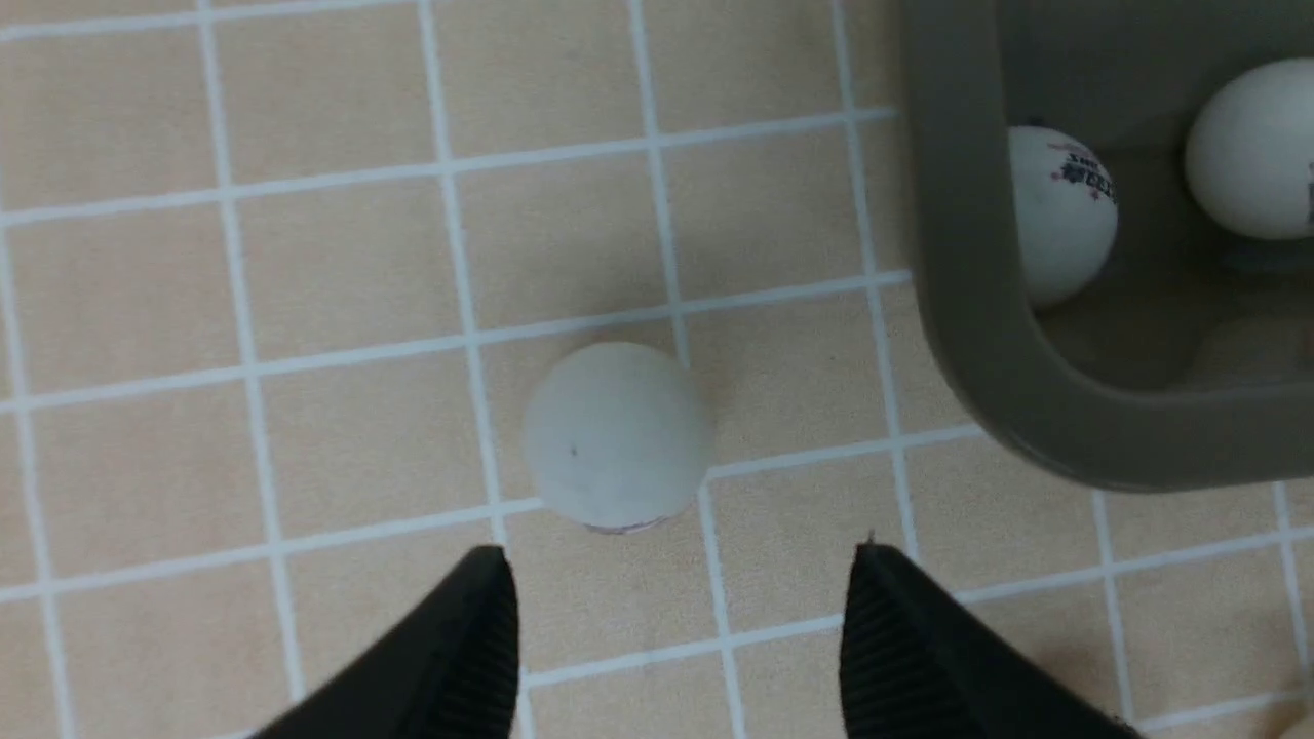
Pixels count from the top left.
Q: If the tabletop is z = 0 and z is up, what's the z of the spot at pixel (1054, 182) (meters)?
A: About 0.038 meters.
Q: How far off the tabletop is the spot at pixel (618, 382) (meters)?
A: About 0.032 meters.
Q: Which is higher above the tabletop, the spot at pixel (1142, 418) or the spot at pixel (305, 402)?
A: The spot at pixel (1142, 418).
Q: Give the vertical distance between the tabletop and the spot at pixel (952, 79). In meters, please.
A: About 0.088 meters.
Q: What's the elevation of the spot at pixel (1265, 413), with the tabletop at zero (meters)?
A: About 0.089 meters.
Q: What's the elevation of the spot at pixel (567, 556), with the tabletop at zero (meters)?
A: About 0.000 meters.
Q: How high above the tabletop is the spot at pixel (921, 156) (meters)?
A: About 0.089 meters.
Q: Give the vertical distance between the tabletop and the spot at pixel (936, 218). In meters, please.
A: About 0.089 meters.
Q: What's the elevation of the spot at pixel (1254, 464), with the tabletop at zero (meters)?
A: About 0.089 meters.
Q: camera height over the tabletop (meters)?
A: About 0.213 meters.
